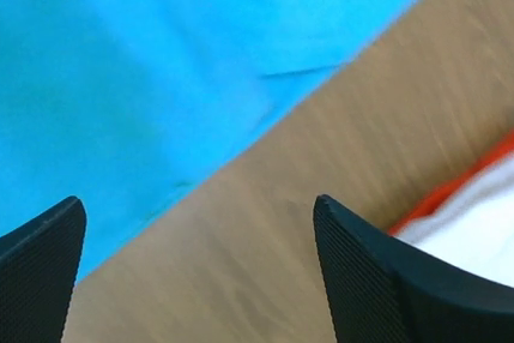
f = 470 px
Ignoring left-right and up-down, how far ahead of the fingers along the approach axis is the cloth at x=88, y=26?
a. 11.7 centimetres
b. 28.1 centimetres
c. 18.1 centimetres
d. 7.5 centimetres
a
State the lateral offset of the cloth at x=88, y=26 with respect to the gripper tips.
a. right 5.7 centimetres
b. left 5.7 centimetres
b
